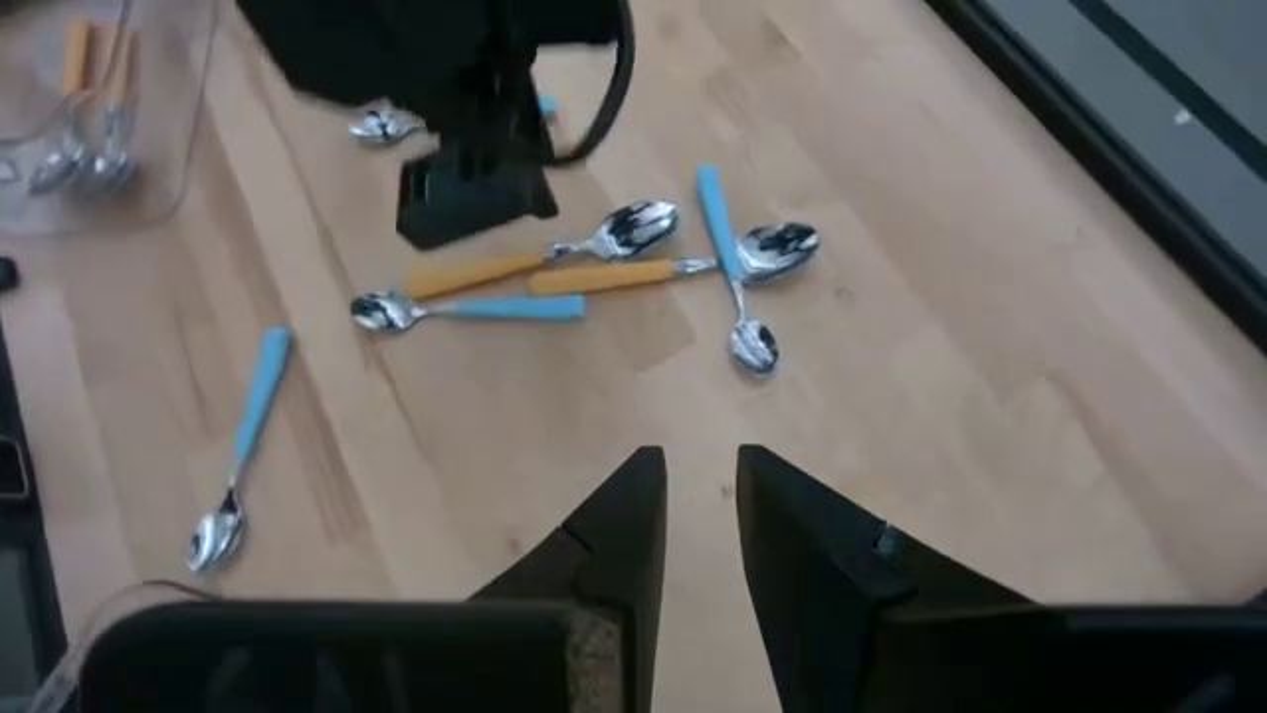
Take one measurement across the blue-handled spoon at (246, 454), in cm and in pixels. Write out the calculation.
Physical span ≈ 15.6 cm
Opposite edges: (205, 571), (290, 332)
Span in the image = √((290 − 205)² + (571 − 332)²) = 254 px
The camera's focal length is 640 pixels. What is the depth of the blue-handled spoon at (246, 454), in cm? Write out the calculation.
Distance from the camera = focal length × physical span ÷ span in the image = 640 × 15.6 ÷ 254 = 39.3 cm
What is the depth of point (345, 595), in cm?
37.6
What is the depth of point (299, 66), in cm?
16.9
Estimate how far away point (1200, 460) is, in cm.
37.4
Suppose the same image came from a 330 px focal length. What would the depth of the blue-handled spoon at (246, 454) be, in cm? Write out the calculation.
Distance from the camera = focal length × physical span ÷ span in the image = 330 × 15.6 ÷ 254 = 20.3 cm
